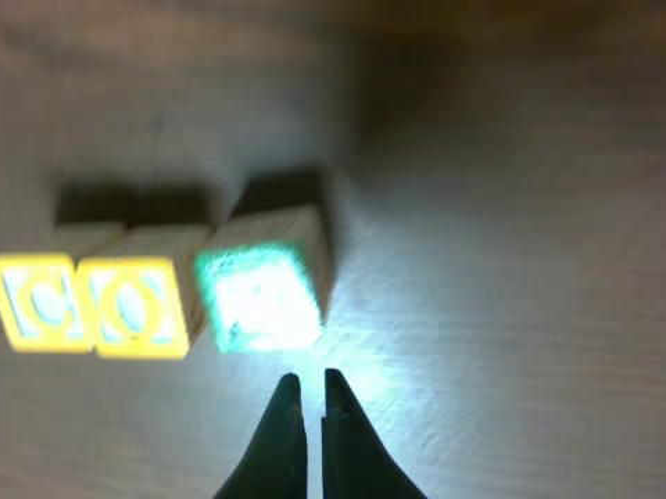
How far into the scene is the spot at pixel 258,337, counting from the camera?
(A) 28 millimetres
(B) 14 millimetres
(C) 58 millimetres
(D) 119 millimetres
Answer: D
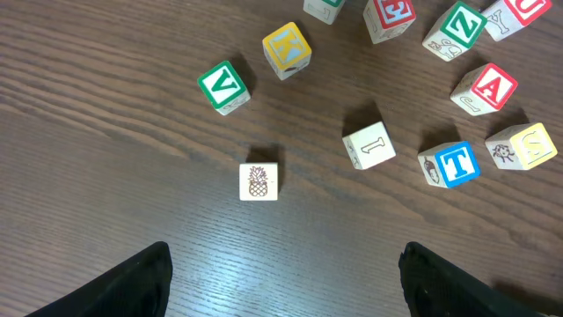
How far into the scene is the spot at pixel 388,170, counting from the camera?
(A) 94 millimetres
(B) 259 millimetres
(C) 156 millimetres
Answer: B
